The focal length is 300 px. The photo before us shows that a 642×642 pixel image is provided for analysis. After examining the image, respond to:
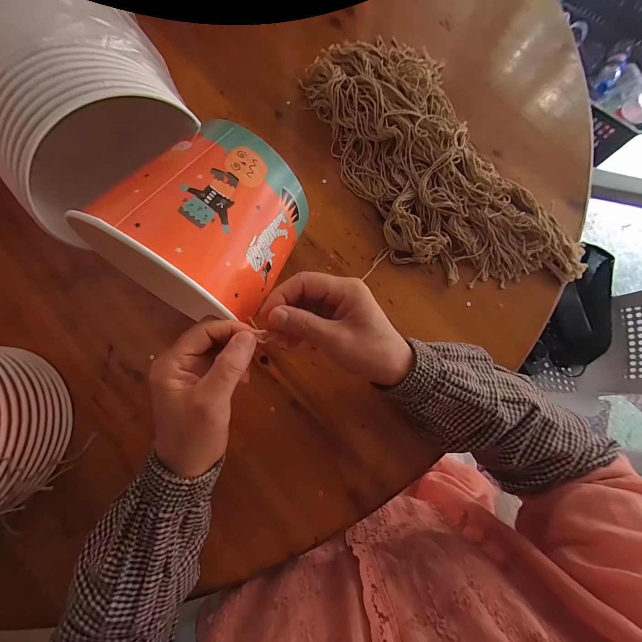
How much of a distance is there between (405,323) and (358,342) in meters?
0.149

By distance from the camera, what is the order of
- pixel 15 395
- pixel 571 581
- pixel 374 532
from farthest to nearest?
pixel 374 532 > pixel 15 395 > pixel 571 581

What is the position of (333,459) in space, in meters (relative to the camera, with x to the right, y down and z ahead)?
(0.013, 0.144, 0.314)

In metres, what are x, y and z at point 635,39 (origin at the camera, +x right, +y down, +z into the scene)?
(1.054, -0.944, 1.010)

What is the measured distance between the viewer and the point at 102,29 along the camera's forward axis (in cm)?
22.8

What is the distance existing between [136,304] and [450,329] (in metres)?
0.362

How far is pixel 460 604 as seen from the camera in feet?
0.711

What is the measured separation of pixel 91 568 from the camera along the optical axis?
0.706ft

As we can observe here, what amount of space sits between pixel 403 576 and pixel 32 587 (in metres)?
0.341

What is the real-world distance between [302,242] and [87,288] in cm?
25.5

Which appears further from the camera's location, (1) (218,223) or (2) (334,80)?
(2) (334,80)

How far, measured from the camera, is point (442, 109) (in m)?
0.370

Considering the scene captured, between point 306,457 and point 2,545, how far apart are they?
11.54 inches

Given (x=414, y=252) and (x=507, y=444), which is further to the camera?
(x=414, y=252)

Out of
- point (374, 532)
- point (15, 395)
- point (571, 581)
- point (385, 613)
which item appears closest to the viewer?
point (571, 581)

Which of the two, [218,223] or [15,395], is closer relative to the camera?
[218,223]

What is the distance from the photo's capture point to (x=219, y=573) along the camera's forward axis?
279mm

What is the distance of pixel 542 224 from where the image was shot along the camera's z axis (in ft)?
1.165

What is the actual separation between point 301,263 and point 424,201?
0.160 m

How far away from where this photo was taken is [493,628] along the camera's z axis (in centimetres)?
19.7

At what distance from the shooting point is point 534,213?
1.181 ft

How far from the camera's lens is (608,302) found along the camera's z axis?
71.9 centimetres

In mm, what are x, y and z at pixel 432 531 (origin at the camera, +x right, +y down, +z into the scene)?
(115, 217, 311)
